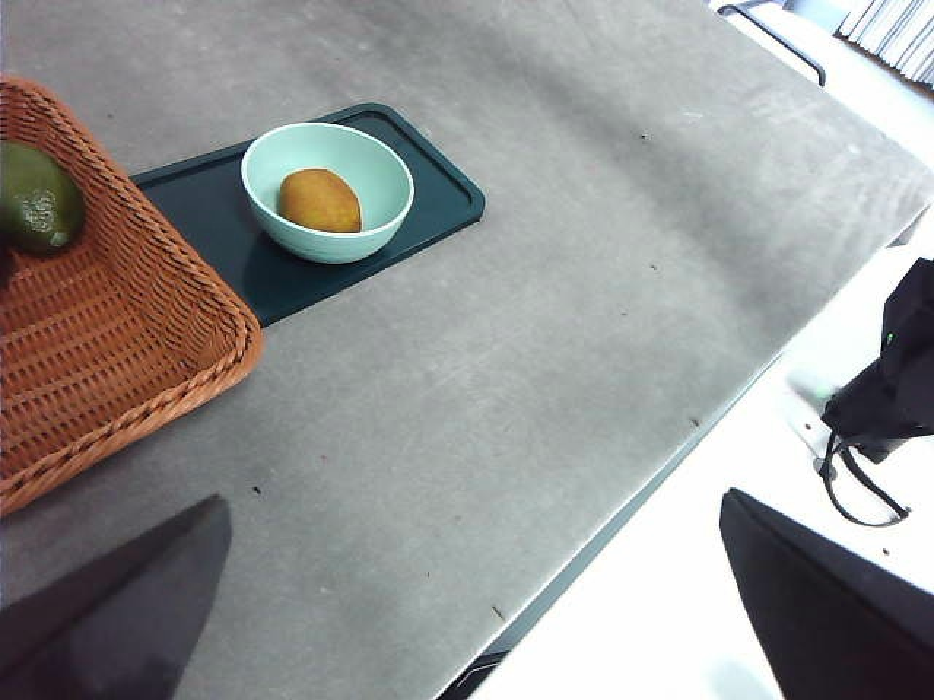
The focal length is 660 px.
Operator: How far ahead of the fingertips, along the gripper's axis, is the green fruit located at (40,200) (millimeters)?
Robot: 306 millimeters
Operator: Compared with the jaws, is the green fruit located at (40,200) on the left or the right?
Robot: left
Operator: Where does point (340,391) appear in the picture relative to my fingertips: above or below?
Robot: above
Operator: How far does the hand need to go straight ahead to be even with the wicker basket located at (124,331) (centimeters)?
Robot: 29.4 centimeters
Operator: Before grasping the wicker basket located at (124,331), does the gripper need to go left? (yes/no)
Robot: yes
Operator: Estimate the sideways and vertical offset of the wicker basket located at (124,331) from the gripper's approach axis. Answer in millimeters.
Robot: left 224 millimeters / down 65 millimeters
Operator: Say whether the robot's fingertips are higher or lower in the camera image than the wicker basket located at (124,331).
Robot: lower
